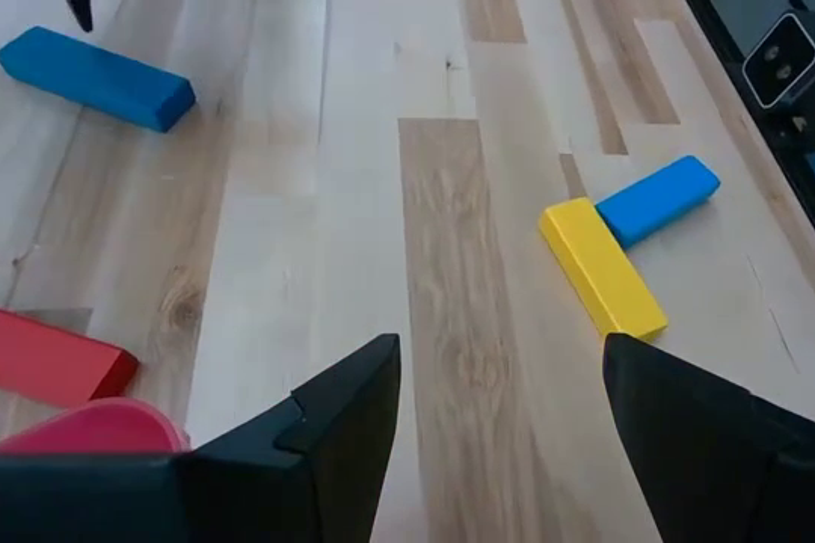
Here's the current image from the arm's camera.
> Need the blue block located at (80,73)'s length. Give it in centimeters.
9.5 cm.
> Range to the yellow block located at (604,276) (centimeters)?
22.1 cm.
